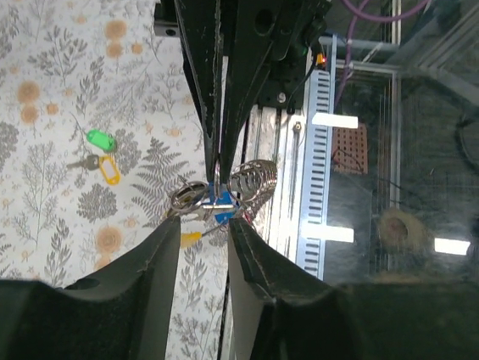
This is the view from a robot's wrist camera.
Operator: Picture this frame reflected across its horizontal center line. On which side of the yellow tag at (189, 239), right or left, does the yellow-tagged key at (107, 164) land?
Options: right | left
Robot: left
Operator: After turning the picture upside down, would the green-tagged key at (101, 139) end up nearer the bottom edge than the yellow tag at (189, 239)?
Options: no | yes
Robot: yes
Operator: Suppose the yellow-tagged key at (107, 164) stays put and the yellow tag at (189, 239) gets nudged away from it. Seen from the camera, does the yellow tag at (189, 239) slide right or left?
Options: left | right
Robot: right
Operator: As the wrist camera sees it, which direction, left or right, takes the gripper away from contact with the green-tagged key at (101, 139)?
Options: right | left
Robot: right
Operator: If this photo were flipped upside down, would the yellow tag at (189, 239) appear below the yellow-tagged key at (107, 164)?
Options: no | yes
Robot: no
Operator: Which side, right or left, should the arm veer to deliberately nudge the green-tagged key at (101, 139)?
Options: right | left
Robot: left
